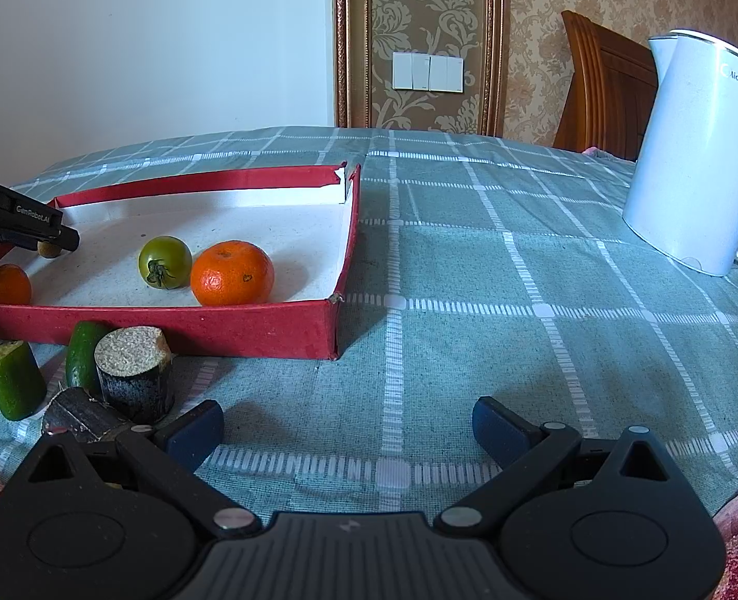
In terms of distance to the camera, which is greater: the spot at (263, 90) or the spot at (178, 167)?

spot at (263, 90)

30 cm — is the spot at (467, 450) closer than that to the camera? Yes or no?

Yes

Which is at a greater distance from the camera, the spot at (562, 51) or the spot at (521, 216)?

spot at (562, 51)

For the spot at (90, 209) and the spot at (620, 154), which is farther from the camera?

spot at (620, 154)

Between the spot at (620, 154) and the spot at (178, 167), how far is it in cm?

111.9

